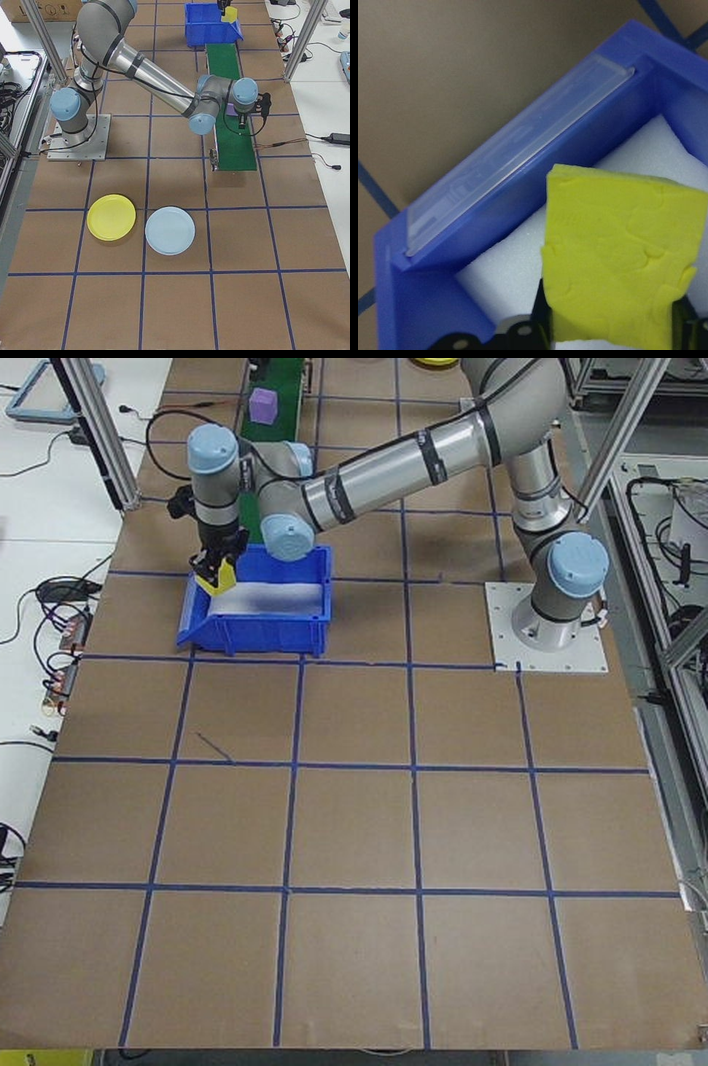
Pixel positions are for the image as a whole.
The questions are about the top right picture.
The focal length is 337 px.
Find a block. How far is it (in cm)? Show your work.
Position in the image: (619, 258)
Edges: (541, 251), (696, 269)
Span in pixels = sqrt((696 - 541)**2 + (269 - 251)**2) = 156 px
Physical span ~ 5.5 cm
Depth = focal length * physical span / span in pixels = 337 * 5.5 / 156 = 11.9 cm
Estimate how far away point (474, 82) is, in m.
0.240
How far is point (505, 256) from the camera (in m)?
0.217
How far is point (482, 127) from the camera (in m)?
0.243
